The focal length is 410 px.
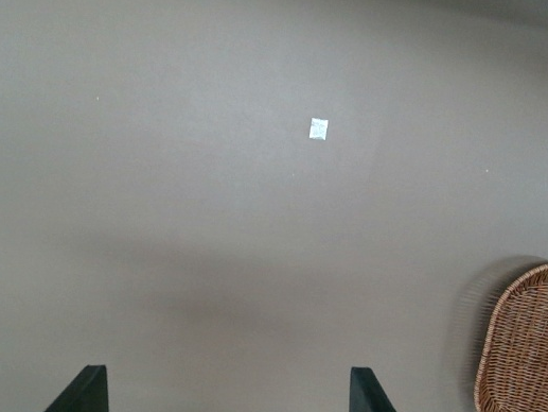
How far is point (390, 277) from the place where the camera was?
0.62 m

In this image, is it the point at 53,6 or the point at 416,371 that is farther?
the point at 416,371

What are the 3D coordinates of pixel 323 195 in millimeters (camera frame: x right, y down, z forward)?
(72, -14, 605)

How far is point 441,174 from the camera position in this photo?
0.62 metres

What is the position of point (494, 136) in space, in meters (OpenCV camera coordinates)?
(0.321, -0.101, 0.616)

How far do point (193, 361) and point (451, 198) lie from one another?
45.8 cm

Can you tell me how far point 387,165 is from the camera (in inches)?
23.90

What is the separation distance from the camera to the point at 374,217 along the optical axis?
0.61 meters

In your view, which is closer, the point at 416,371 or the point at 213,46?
the point at 213,46

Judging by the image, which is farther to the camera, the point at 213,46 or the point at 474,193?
the point at 474,193

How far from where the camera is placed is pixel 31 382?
0.59 m

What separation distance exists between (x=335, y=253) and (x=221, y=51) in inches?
13.00

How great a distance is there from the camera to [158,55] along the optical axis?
566 millimetres

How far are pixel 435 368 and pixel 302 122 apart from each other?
433 millimetres

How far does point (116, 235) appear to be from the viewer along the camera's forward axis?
23.06 inches

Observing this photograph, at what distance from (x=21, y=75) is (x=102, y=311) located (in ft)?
1.15

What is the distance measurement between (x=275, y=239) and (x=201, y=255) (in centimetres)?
11.0

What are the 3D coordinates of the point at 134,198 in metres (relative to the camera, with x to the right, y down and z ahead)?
(-0.201, -0.011, 0.582)

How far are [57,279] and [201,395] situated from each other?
0.914 ft

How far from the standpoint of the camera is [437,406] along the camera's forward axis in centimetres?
65.1

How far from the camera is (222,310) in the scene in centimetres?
60.8
